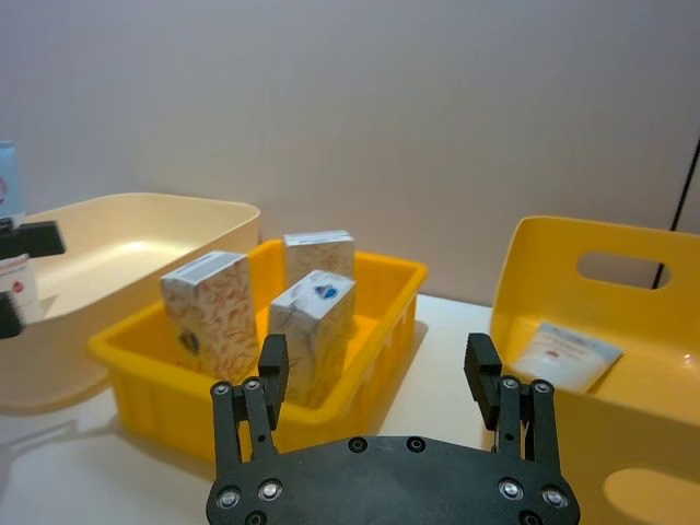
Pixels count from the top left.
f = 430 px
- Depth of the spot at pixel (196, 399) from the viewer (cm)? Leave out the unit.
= 24.0
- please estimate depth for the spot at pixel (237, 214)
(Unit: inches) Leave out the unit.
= 22.7
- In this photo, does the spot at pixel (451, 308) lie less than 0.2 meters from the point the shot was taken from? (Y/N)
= N
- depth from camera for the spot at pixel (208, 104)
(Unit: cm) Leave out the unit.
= 54.4
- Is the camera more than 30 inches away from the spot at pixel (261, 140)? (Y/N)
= N
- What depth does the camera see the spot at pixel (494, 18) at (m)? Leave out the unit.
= 0.398
